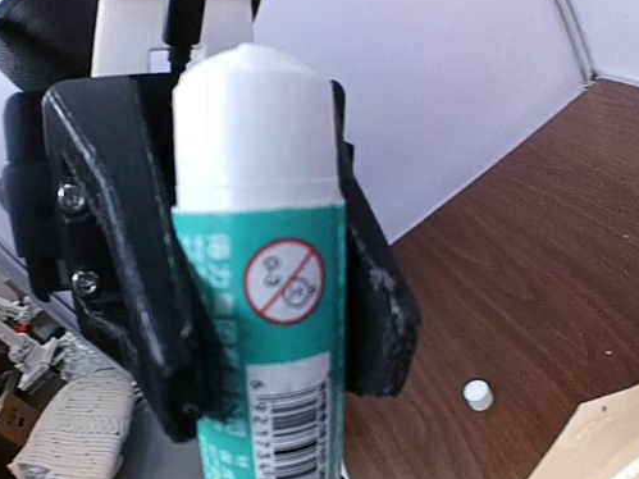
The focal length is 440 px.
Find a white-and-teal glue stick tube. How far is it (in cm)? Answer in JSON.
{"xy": [261, 206], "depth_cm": 4.8}
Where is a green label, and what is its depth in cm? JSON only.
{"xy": [269, 268], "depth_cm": 5.0}
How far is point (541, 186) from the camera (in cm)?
51.6
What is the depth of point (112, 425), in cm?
66.9
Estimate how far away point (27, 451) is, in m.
0.69
